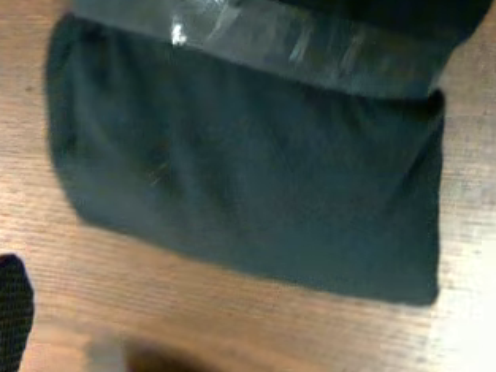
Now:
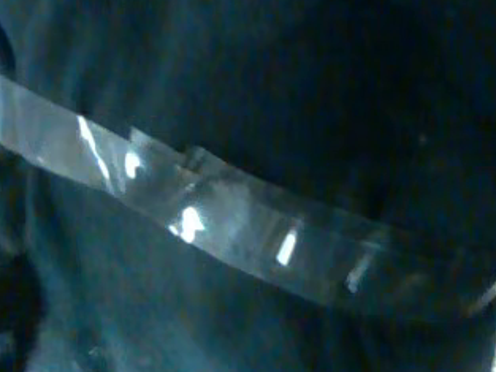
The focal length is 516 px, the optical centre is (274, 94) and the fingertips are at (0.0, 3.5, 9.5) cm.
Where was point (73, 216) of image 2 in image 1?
[145, 63]
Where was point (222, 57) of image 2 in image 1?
out of view
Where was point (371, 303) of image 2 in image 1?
[359, 82]
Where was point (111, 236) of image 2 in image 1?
[173, 75]
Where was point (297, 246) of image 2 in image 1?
[308, 46]
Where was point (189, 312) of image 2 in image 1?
[235, 115]
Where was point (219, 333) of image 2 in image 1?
[257, 124]
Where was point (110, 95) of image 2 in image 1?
out of view
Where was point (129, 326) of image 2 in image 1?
[191, 137]
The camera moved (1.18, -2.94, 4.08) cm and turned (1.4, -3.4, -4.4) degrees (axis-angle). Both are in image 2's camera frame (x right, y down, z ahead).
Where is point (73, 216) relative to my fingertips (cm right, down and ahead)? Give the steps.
In image 1: (145, 63)
Lens distortion: small
Corrected for the turn = (145, 63) rotated by (-1.4, 3.4, 4.4) degrees = (179, 67)
Parallax in y = 67 − 216 = -149 px
Pixels from centre = 67 − 94 = -27 px
Depth = (focal length × move down − pixels from centre × move ahead) ÷ parallax = (516 × (-2.94) − (-27) × 4.08) ÷ (-149) = (-1517.04 − (-110.16)) ÷ (-149) = -1406.88 ÷ (-149) = 9.4 cm
Right of the camera = (x − centre x) × depth ÷ focal length = (73 − 274) × 9.4 ÷ 516 = -3.7 cm
Down from the camera = (y − centre y) × depth ÷ focal length = (216 − 94) × 9.4 ÷ 516 = 2.2 cm
From the fingertips = (right, down, depth) − fingertips = (-3.7, 2.2, 9.4) − (0.0, 3.5, 9.5) = (-3.7, -1.3, -0.1) cm
If I closed now, would that point be between the fingertips? maybe
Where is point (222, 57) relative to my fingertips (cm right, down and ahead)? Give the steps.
In image 1: out of view, so can't triangulate
Estimated depth ≈ 7.5 cm
Right of the camera = (x − centre x) × depth ÷ focal length = (222 − 274) × 7.5 ÷ 516 = -0.8 cm
Down from the camera = (y − centre y) × depth ÷ focal length = (57 − 94) × 7.5 ÷ 516 = -0.5 cm
From the fingertips = (right, down, depth) − fingertips = (-0.8, -0.5, 7.5) − (0.0, 3.5, 9.5) = (-0.8, -4.0, -2.0) cm
If I closed now, would that point be between the fingertips? no
